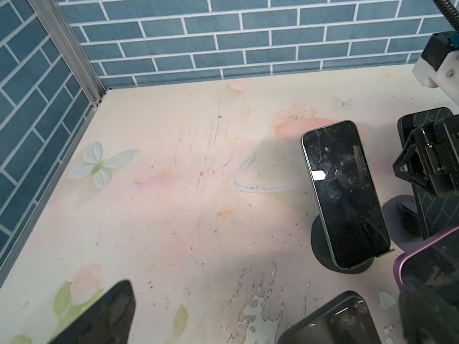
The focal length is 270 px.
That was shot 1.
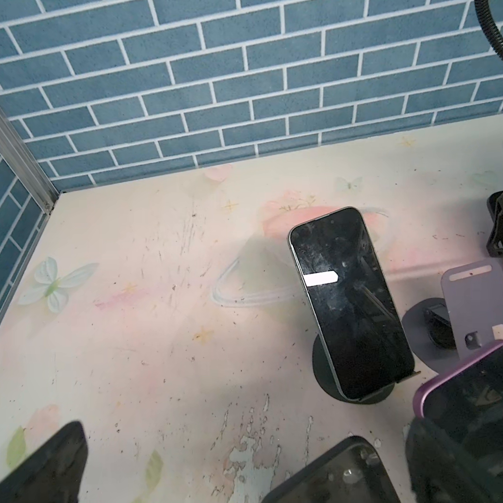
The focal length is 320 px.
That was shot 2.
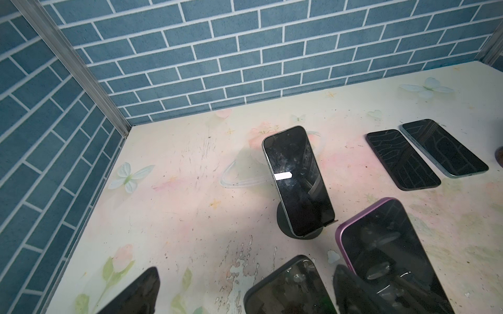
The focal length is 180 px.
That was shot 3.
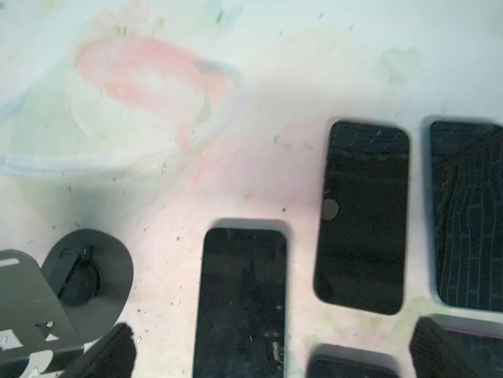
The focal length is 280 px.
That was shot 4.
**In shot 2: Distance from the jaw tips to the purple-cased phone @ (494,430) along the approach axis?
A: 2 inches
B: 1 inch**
A

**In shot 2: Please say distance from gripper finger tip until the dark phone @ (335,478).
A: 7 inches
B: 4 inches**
B

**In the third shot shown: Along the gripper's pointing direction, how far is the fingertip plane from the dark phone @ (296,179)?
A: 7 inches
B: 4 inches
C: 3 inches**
A

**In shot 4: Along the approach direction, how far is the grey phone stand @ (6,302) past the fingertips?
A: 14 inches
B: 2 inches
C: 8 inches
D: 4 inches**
B

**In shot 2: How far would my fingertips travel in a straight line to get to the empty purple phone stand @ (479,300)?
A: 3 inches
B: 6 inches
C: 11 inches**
C

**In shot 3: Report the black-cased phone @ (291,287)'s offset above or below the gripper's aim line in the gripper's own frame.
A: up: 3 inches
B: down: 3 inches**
B

